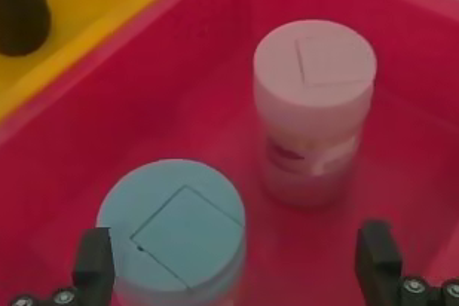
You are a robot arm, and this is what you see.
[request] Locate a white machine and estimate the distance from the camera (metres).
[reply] This image doesn't seem to have a white machine in it.
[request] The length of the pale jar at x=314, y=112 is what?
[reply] I'd guess 0.087 m.
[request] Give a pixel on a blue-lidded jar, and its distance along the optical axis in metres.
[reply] x=173, y=235, 0.190 m
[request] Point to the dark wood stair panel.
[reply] I can't answer that: there isn't a dark wood stair panel in the photo.
